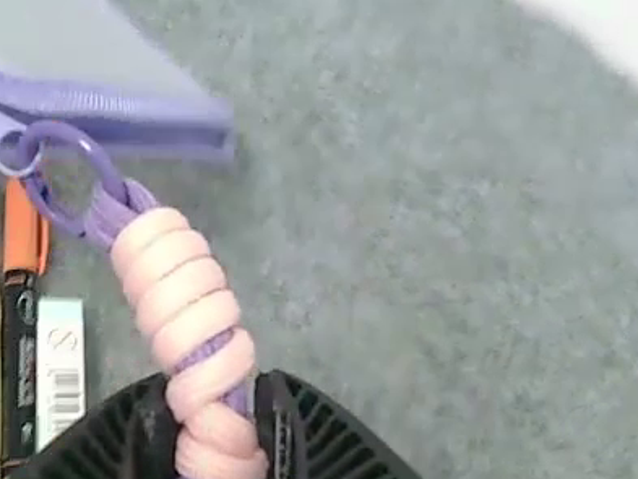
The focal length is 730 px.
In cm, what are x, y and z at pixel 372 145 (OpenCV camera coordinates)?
(2.8, -4.9, 38.1)

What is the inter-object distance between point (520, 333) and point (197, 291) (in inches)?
10.83

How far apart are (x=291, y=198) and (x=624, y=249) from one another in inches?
7.93

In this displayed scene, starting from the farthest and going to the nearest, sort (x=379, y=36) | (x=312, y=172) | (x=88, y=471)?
1. (x=379, y=36)
2. (x=312, y=172)
3. (x=88, y=471)

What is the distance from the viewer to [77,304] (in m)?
0.268

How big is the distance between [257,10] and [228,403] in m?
0.308

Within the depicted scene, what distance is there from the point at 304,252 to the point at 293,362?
2.11 inches

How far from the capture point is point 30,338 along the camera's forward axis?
10.33 inches

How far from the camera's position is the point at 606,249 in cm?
41.8

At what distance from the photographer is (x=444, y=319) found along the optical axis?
0.352 meters

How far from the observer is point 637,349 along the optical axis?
39.4 centimetres

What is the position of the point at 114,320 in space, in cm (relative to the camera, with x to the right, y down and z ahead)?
(-8.1, 3.2, 28.5)

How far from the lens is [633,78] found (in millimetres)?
499

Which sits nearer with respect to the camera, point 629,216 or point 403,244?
point 403,244

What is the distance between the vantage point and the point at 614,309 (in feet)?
1.313

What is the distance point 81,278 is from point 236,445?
18.9 centimetres

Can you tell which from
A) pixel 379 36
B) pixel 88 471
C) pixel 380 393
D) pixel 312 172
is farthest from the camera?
pixel 379 36

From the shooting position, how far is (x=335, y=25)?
408mm

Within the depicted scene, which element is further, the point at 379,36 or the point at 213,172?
the point at 379,36

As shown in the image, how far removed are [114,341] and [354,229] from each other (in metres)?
0.129

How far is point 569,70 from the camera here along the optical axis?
0.475 m

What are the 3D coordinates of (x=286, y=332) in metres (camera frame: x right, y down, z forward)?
(-0.014, 0.040, 0.314)

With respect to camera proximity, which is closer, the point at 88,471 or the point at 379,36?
the point at 88,471
